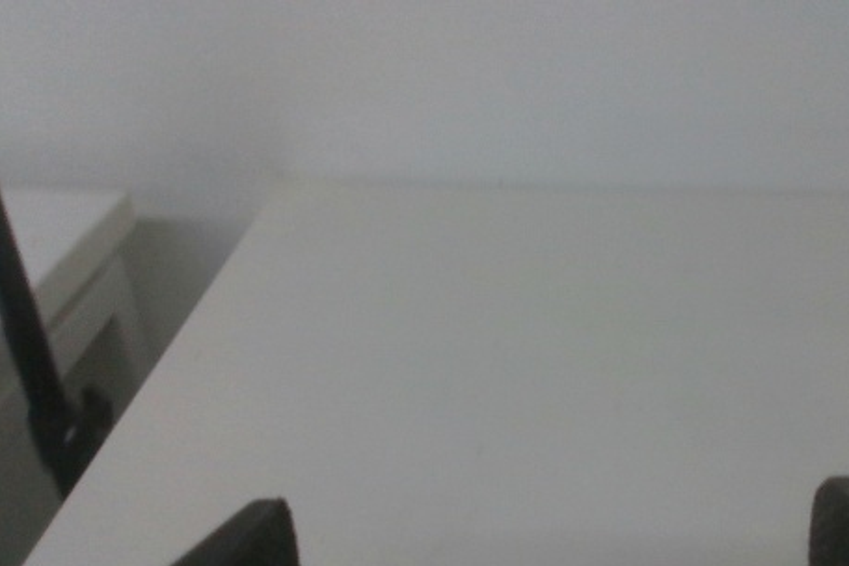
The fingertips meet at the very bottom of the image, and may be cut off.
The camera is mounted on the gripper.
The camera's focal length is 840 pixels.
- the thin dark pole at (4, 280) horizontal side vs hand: left
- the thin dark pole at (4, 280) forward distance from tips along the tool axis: 0.312m
